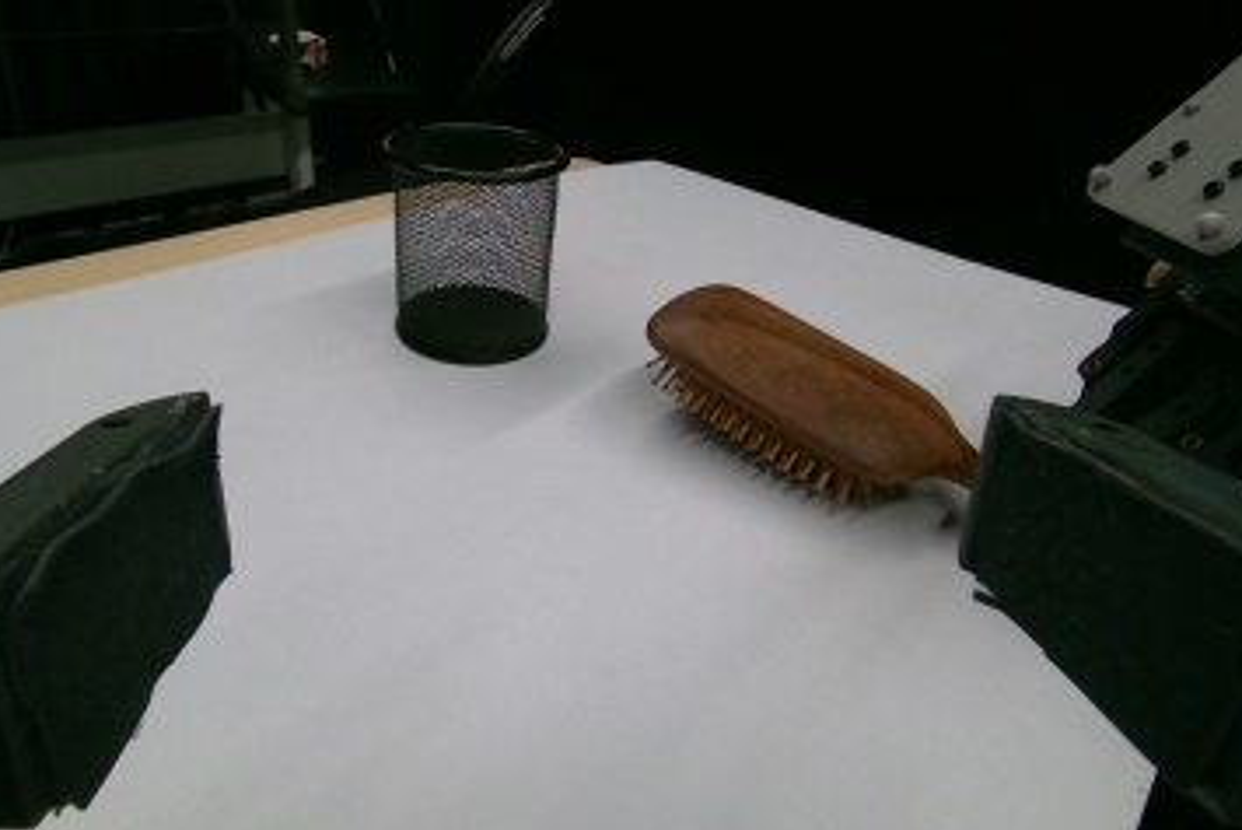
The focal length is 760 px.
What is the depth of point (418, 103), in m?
2.249
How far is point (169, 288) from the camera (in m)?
0.432
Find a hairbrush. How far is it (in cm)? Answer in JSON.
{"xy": [781, 383], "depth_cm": 31.8}
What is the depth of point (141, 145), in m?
1.606
